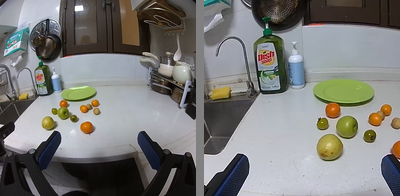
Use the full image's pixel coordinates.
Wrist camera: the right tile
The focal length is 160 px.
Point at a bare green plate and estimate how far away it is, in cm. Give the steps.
Location: (343, 91)
Edges: (313, 92), (374, 92)
Apparent size = 374 - 313 = 61 px
Physical size ≈ 21.7 cm
Depth = focal length * physical size / apparent size = 160 * 21.7 / 61 = 56.9 cm
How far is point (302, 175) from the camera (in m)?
0.269
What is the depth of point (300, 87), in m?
0.634
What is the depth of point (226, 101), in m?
0.611
